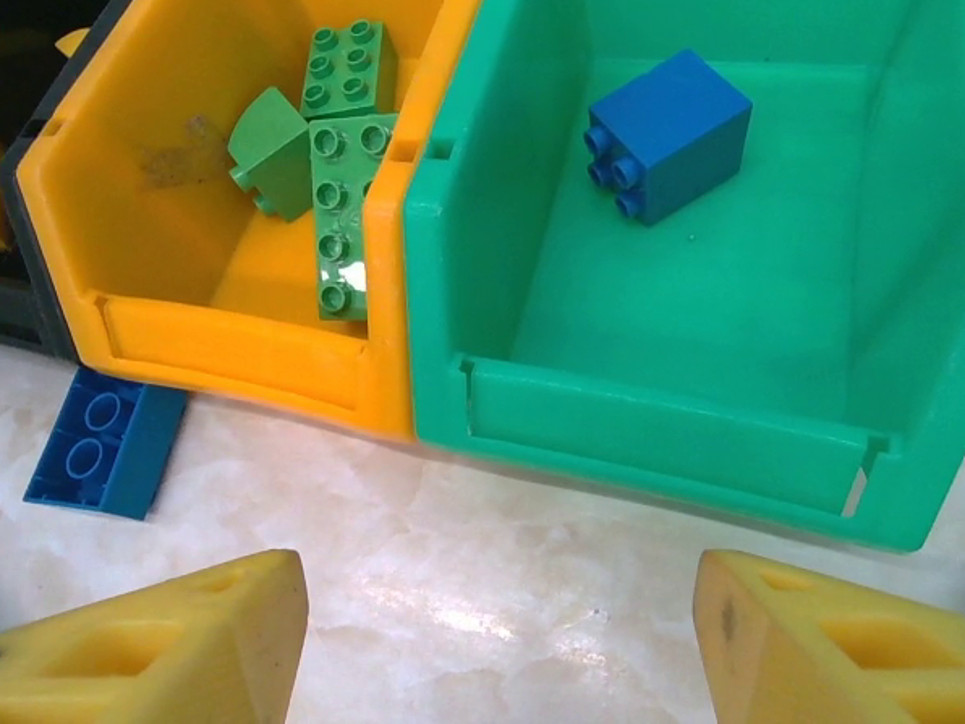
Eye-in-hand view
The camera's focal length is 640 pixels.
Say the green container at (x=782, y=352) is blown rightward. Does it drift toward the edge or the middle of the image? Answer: The edge
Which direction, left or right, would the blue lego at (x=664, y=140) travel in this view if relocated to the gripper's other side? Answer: Left
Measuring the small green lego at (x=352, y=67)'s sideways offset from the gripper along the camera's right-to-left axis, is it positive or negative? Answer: Positive
